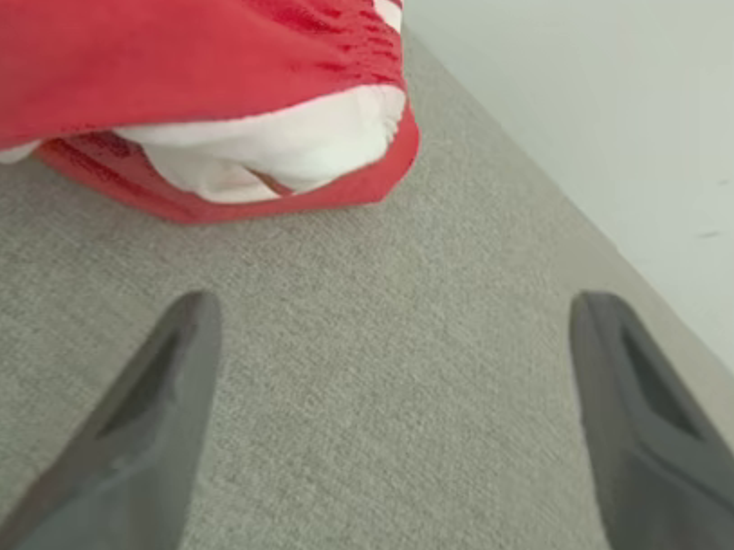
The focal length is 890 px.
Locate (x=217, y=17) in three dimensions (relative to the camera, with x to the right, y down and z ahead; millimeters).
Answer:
(-23, -39, 134)

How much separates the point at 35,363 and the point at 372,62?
0.287 ft

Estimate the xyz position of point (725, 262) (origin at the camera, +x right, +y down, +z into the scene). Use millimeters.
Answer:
(262, -9, 645)

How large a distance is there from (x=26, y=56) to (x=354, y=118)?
2.11 inches

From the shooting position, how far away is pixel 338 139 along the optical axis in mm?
150

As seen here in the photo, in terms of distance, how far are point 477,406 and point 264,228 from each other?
3.37 inches

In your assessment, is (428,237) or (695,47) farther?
(695,47)

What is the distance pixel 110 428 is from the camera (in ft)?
0.280

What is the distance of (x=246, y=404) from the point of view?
0.674 feet

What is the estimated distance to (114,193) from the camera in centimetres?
20.1

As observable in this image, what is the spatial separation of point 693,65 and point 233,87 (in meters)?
0.491

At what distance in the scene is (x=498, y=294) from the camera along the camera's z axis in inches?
12.21

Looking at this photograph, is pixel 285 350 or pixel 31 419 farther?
pixel 285 350

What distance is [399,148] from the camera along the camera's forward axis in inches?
10.24

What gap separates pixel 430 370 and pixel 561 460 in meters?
0.061

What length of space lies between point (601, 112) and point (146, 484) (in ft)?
1.806

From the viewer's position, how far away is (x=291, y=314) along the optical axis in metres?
0.228

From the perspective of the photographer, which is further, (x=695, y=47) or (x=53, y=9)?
(x=695, y=47)

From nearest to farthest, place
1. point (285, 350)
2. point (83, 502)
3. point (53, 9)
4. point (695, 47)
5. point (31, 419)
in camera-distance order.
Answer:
point (83, 502), point (53, 9), point (31, 419), point (285, 350), point (695, 47)

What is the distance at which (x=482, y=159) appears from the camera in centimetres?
37.0

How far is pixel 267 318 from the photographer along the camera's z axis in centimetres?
22.2

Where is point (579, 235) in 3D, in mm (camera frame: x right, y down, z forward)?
(100, -19, 417)

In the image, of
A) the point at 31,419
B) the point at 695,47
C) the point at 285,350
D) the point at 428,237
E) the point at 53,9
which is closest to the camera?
the point at 53,9
